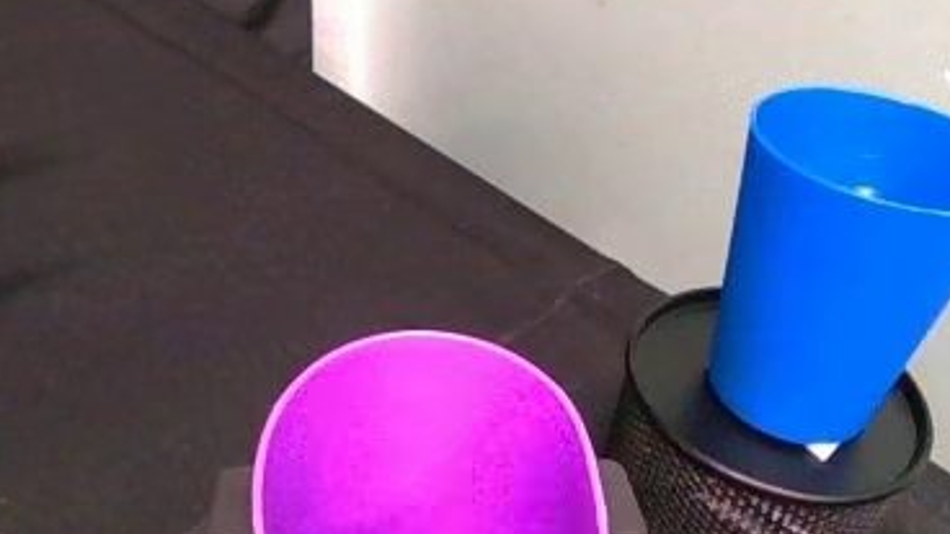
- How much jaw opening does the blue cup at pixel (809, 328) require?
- Roughly 55 millimetres.
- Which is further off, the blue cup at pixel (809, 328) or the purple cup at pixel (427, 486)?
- The blue cup.
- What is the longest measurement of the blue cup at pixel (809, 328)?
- Roughly 97 millimetres.
